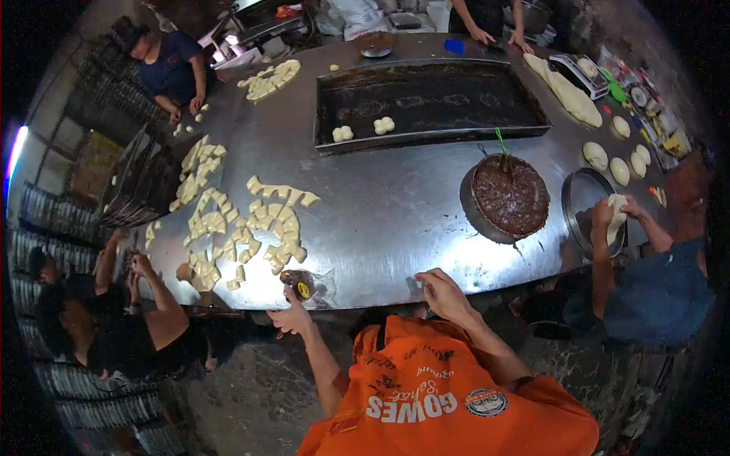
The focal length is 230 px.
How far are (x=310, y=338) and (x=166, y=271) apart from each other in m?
0.753

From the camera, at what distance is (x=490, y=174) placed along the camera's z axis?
0.565m

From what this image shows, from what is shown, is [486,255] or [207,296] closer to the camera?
[486,255]

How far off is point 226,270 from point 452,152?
0.802 m

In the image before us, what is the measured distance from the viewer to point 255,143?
773 millimetres

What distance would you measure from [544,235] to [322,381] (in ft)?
2.276

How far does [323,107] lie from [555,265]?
93.4cm

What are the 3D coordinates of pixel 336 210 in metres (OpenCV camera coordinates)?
(-0.084, -0.064, 0.651)

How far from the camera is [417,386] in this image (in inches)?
10.87

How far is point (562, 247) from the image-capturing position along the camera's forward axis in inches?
20.56

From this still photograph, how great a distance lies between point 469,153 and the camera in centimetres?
64.5

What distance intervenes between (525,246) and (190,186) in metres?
1.240

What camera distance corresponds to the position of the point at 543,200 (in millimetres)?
515

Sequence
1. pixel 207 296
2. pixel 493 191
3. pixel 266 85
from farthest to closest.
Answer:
pixel 266 85
pixel 207 296
pixel 493 191

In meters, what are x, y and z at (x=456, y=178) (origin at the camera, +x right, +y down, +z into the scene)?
(0.259, -0.159, 0.627)

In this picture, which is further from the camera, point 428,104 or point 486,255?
point 428,104

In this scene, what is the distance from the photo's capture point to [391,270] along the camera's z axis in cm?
58.8

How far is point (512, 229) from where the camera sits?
1.714 ft

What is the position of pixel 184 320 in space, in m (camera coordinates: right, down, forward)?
(-0.534, 0.255, 0.496)

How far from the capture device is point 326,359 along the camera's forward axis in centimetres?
45.1

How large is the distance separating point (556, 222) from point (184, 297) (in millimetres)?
1295

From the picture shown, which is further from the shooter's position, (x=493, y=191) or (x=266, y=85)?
(x=266, y=85)

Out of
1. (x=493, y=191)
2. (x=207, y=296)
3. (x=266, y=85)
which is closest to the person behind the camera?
(x=493, y=191)
